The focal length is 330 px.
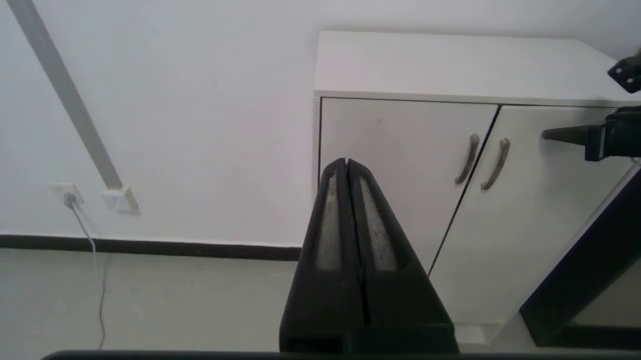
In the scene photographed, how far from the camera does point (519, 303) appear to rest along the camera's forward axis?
2.388ft

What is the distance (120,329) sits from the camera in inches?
35.18

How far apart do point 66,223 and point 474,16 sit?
3.886 ft

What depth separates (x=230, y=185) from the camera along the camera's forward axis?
0.861 meters

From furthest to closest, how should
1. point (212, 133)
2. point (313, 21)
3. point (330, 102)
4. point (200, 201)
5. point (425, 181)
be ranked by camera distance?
point (200, 201), point (212, 133), point (313, 21), point (425, 181), point (330, 102)

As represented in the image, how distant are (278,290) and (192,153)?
472 millimetres

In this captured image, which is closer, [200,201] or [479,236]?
[479,236]

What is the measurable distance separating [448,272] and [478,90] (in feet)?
1.272

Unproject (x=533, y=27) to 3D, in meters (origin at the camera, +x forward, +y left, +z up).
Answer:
(0.602, -0.398, 0.291)

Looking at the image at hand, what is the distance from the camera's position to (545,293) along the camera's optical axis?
831 mm

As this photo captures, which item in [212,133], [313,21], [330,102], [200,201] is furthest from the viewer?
[200,201]

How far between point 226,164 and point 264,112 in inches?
7.16

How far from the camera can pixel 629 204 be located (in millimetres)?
619

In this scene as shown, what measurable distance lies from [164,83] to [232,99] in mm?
141

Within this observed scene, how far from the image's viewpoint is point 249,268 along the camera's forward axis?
3.365ft

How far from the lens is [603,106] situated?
1.362ft

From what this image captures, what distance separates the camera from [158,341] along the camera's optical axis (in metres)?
0.875

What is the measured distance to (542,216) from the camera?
54.4cm

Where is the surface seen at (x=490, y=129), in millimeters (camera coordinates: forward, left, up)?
(444, -233, 74)

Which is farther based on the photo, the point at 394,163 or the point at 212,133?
the point at 212,133

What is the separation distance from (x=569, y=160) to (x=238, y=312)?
2.782 ft

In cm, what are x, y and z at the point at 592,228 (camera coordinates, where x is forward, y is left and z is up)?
(69.4, -58.6, -9.5)

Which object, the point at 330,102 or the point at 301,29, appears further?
the point at 301,29
